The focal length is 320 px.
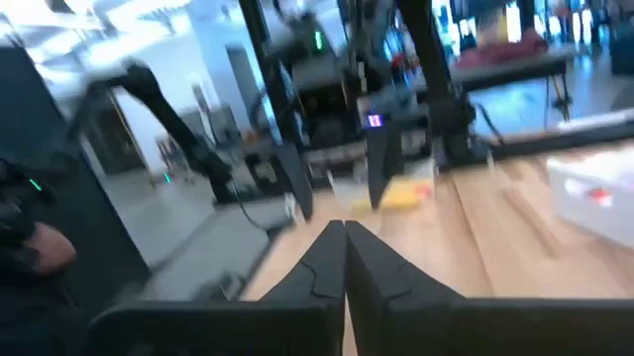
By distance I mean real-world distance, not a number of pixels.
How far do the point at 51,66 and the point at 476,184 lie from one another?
560.0 cm

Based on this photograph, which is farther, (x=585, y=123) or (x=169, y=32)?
(x=169, y=32)

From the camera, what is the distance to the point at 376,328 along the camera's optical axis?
6.9 cm

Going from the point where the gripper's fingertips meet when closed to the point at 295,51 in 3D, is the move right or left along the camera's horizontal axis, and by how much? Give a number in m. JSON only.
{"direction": "left", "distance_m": 0.030}

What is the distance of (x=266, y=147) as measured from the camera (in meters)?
0.31

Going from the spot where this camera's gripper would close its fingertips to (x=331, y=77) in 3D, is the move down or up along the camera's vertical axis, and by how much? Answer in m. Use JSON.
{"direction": "up", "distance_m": 0.110}

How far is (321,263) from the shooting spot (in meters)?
0.07

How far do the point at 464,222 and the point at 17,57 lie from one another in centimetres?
242.4

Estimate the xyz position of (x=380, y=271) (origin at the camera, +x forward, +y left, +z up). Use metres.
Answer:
(0.070, -0.015, -0.020)

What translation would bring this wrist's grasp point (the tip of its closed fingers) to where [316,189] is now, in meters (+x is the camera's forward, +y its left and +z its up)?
(0.694, 0.005, -0.006)

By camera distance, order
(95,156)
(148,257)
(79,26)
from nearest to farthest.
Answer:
1. (148,257)
2. (79,26)
3. (95,156)

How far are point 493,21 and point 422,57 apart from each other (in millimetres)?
824

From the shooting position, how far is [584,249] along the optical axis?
14.66 inches

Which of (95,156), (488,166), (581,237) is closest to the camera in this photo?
(581,237)

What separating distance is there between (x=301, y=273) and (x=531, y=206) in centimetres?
53.3

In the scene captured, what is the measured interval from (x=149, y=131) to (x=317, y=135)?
17.682 ft

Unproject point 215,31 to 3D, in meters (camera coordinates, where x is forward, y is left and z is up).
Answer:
(4.931, 1.525, 2.294)

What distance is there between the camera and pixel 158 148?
5085mm

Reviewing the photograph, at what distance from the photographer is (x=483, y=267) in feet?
1.29

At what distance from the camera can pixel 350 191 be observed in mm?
620

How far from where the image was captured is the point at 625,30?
349.9 centimetres

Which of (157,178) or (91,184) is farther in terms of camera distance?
(157,178)

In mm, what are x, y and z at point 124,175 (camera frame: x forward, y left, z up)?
(5044, 3000, 65)

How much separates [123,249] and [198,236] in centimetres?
81.7

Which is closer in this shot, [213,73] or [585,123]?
[585,123]

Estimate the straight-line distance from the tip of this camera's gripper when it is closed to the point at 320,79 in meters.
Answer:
0.21

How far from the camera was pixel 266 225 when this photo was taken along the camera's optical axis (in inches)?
27.20
